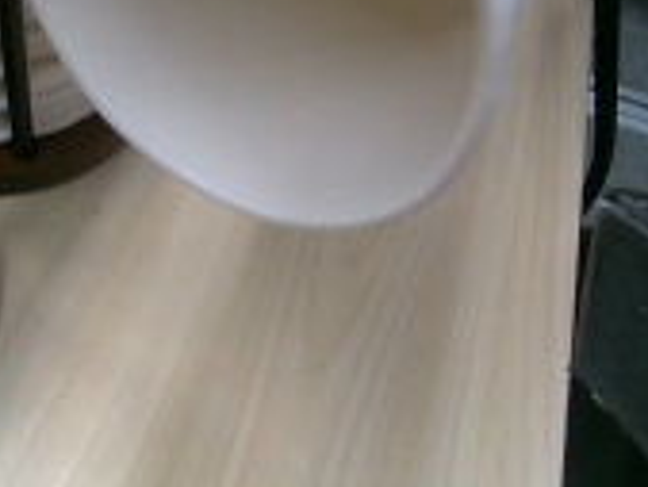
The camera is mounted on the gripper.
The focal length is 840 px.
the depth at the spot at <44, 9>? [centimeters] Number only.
14.2

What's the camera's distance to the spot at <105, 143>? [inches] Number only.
10.0

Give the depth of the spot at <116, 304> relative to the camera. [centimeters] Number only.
23.3

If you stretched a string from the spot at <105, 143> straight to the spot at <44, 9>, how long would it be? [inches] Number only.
4.5

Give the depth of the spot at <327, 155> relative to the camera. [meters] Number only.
0.151

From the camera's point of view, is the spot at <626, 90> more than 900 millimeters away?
Yep.

